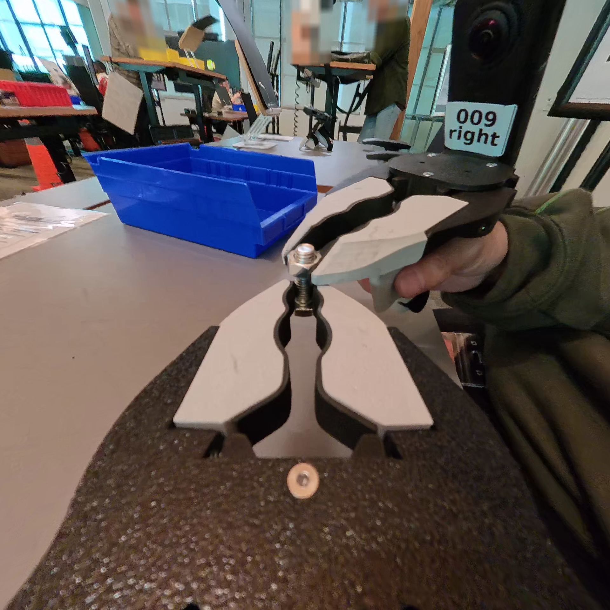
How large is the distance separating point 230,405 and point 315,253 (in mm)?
83

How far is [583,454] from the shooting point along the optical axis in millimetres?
171

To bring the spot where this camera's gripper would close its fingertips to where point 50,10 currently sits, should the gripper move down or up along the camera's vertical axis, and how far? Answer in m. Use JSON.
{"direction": "up", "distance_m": 5.398}

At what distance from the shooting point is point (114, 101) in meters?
2.535

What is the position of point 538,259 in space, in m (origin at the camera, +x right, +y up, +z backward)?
(0.172, 0.033, -0.188)

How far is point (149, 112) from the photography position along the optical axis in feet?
8.822

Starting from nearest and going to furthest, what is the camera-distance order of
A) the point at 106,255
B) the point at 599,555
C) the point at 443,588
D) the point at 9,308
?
the point at 443,588 < the point at 599,555 < the point at 9,308 < the point at 106,255

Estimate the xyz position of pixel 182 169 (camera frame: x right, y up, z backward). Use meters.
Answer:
(-0.249, 0.275, -0.521)

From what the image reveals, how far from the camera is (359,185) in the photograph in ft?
0.545

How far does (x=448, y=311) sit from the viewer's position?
355 millimetres

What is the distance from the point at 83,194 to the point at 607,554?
0.862 m

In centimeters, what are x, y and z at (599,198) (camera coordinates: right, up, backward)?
(266.0, 95.8, -230.8)

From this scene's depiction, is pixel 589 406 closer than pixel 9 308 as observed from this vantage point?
Yes

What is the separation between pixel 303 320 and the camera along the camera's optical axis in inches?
10.65

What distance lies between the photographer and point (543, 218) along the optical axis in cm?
18.9

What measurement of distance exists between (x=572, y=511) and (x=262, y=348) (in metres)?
0.247

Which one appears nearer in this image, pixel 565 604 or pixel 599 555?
pixel 565 604

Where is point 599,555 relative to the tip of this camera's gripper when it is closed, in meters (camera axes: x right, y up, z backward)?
(0.184, -0.166, -0.016)

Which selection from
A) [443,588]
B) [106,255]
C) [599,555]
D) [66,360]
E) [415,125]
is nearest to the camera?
[443,588]

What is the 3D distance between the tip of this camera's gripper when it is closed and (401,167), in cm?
10.6

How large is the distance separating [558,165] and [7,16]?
8.930 metres

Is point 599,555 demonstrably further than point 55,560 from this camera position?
Yes

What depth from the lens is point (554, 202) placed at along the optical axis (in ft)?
0.646

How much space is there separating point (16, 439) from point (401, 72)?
331.8 centimetres

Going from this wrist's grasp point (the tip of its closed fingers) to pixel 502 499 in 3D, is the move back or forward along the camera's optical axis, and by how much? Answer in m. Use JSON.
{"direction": "back", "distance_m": 0.093}

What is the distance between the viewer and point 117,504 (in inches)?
1.93

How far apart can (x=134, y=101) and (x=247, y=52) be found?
101.09 inches
